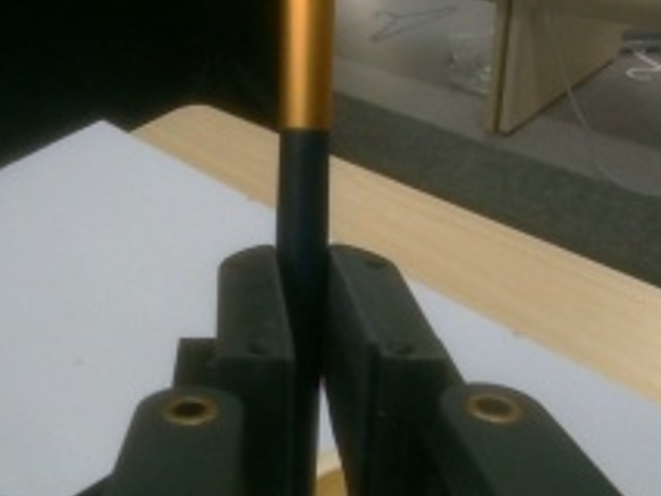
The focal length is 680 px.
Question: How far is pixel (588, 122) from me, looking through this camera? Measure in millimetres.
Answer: It's about 1880 millimetres away.

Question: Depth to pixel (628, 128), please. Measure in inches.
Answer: Close to 72.5 inches.

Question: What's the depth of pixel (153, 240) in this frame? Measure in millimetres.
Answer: 431 millimetres, roughly.

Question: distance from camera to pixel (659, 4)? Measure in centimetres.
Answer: Maybe 147.0 centimetres.

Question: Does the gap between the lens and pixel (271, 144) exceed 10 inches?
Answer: yes

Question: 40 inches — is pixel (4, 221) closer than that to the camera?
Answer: yes

